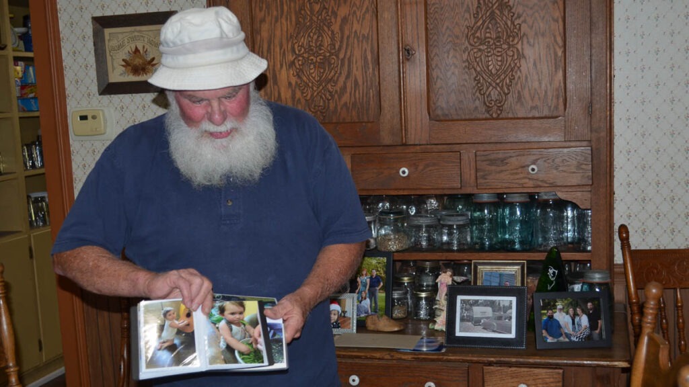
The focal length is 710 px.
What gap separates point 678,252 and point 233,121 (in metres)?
1.59

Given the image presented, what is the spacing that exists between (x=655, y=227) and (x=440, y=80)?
3.15 feet

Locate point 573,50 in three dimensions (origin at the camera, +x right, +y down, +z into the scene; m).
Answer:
(0.73, -0.46, 2.28)

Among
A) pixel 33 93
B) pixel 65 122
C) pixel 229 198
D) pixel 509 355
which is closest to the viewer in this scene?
pixel 229 198

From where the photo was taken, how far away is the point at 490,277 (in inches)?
99.7

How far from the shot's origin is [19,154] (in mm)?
4367

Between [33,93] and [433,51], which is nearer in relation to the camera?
[433,51]

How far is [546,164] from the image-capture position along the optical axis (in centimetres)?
237

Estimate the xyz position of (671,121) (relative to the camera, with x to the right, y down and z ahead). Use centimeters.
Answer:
(115, -25, 251)

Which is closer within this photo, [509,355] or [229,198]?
[229,198]

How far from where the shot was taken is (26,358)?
13.8ft

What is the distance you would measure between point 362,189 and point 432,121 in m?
0.35

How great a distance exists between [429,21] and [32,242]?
3.06 metres

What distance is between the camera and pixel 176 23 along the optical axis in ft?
5.53

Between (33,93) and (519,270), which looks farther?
(33,93)

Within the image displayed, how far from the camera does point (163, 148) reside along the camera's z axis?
1.80 metres

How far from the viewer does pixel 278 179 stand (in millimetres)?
1763

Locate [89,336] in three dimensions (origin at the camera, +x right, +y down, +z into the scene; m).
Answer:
(-1.04, 0.58, 2.91)

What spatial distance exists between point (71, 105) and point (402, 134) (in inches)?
55.0

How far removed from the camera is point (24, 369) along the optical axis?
4.18 metres

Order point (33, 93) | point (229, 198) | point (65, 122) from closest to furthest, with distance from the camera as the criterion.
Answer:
point (229, 198) → point (65, 122) → point (33, 93)

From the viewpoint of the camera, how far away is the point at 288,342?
63.1 inches

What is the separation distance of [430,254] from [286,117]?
36.1 inches
